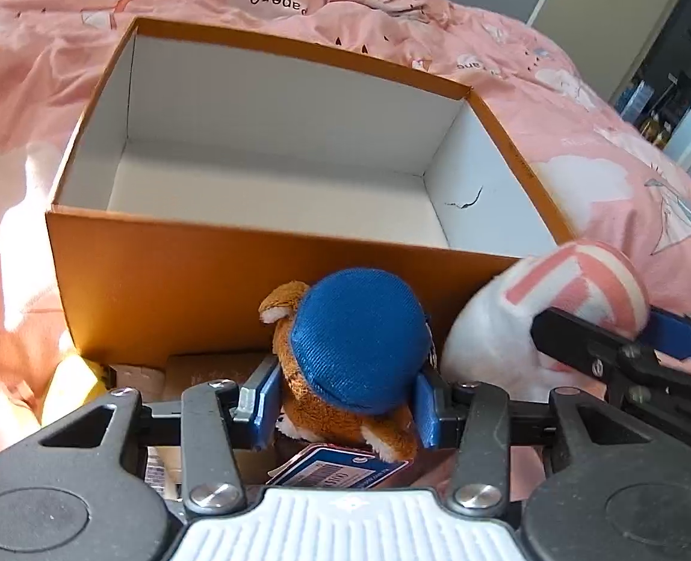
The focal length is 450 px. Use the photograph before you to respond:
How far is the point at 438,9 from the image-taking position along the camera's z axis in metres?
1.006

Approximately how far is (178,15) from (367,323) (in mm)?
583

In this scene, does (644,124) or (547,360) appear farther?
(644,124)

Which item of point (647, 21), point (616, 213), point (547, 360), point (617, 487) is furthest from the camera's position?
point (647, 21)

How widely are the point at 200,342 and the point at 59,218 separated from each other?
0.333 feet

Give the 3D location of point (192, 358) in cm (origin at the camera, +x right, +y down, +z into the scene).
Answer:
(-8.0, 4.2, 22.6)

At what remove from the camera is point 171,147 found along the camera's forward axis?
35.7 centimetres

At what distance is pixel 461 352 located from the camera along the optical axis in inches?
7.75

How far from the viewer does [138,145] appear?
1.129ft

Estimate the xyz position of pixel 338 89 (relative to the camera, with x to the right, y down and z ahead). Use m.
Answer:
(-0.006, -0.158, 0.349)

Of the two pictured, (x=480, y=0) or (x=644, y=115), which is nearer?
(x=480, y=0)

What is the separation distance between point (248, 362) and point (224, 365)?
0.013 m

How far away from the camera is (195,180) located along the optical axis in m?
0.344

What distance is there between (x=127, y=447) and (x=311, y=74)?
0.324m

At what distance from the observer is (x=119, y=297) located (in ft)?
0.600

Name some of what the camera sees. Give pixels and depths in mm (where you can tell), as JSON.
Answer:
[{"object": "small brown plush toy", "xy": [347, 373], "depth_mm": 126}, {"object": "printed tag", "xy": [337, 468]}, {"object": "open orange cardboard box", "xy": [248, 278], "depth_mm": 188}, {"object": "pink-and-white striped plush", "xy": [549, 300], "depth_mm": 168}]

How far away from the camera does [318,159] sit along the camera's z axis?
16.12 inches

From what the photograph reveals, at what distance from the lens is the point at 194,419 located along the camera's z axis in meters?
0.087
